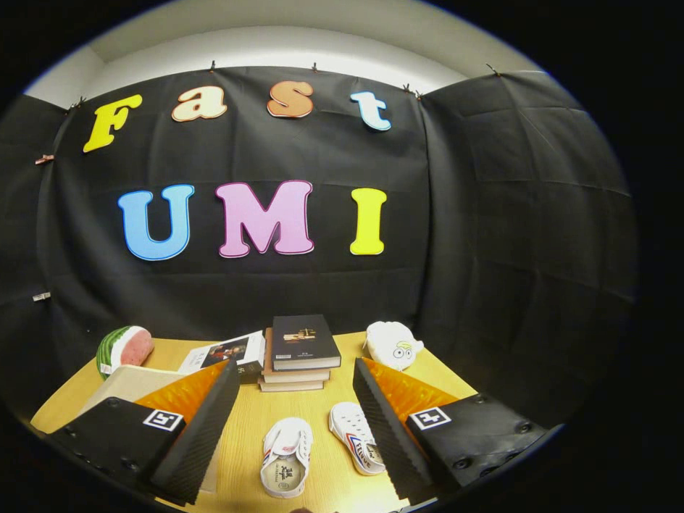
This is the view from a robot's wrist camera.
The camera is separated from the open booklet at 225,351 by 0.534 meters.
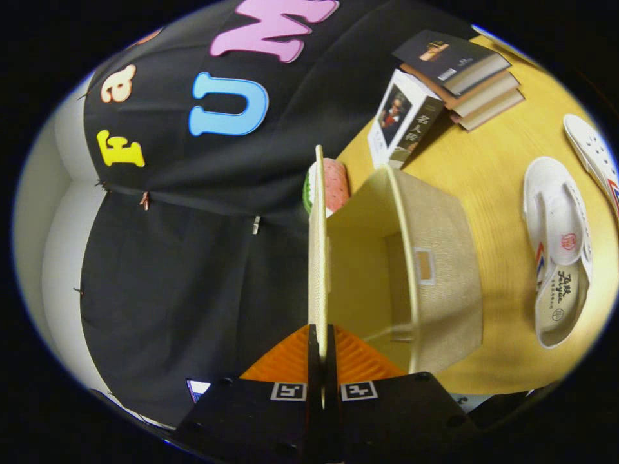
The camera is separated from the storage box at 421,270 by 0.163 meters.
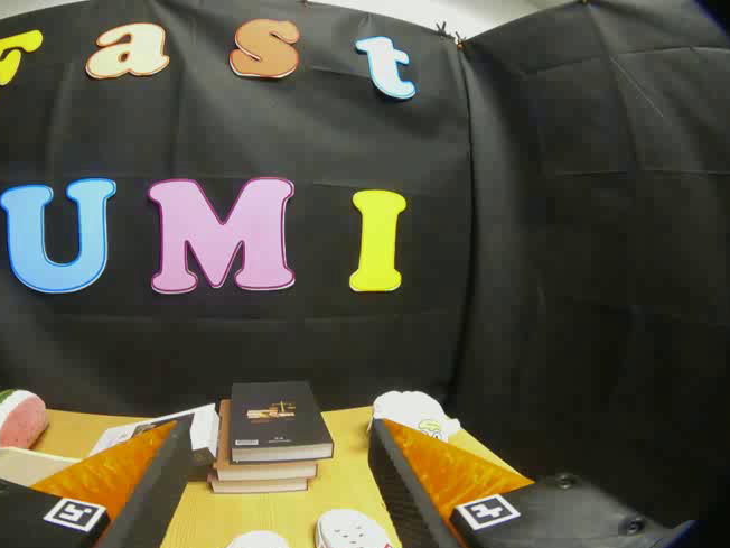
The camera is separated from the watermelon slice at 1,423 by 0.352 meters.
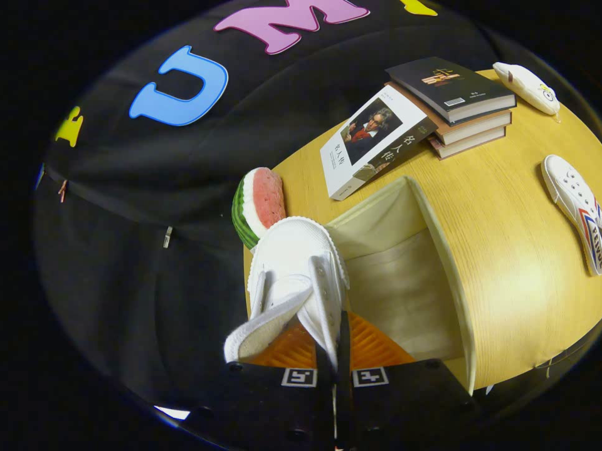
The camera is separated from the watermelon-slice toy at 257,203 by 0.483 meters.
